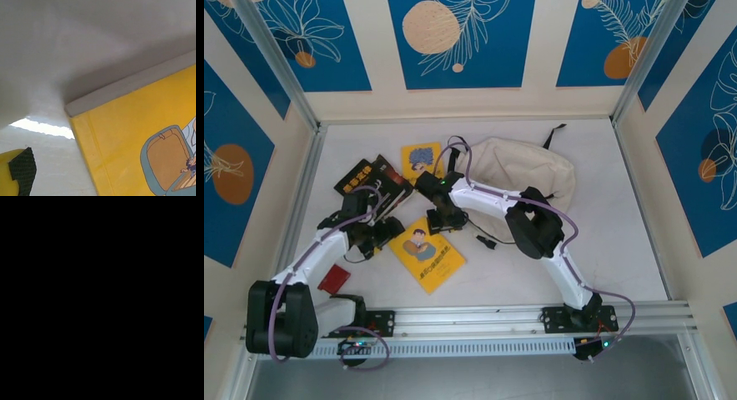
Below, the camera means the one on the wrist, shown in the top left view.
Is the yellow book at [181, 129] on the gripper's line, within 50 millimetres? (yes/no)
yes
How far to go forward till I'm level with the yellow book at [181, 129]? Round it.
4 centimetres
